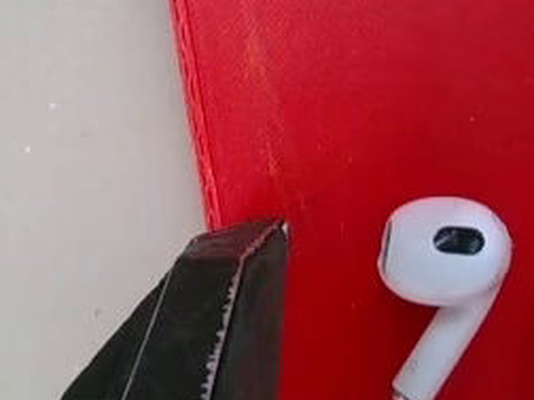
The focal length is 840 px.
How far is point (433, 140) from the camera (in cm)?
12.0
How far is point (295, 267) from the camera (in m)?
0.119
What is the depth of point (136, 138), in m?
0.116
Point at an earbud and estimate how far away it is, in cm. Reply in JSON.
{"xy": [443, 259], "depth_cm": 11.1}
